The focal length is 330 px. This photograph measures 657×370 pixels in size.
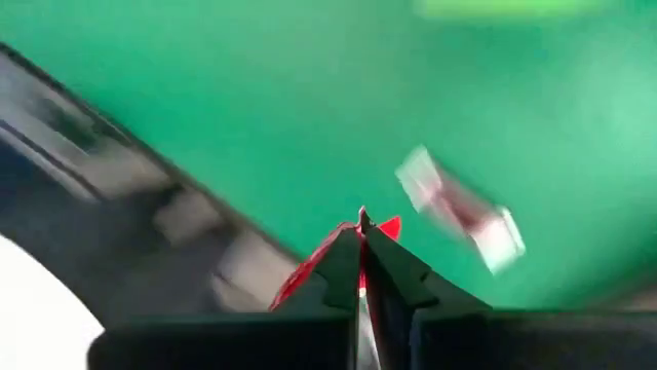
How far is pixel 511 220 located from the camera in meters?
0.231

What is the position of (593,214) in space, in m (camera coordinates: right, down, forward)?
(0.165, 0.018, 0.209)

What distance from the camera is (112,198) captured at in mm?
309

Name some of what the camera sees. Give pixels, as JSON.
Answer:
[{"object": "red-wrapped candy", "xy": [307, 269]}, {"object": "red wrapper", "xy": [388, 228]}]

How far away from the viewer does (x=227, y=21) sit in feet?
0.795

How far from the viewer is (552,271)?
0.237 meters

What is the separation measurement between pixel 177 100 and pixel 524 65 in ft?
0.888

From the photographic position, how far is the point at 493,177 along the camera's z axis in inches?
8.77

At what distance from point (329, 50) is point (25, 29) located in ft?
1.070

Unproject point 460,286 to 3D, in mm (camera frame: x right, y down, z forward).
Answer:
(104, 83, 272)

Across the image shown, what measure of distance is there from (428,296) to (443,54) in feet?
0.579

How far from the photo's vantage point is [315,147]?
10.37 inches

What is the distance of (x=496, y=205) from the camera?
9.06 inches

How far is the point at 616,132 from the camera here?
0.185 metres

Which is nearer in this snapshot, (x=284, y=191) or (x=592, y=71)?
(x=592, y=71)

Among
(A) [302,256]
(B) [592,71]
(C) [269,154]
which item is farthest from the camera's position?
(A) [302,256]

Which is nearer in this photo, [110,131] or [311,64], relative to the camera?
[311,64]

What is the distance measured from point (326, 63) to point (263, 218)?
163mm
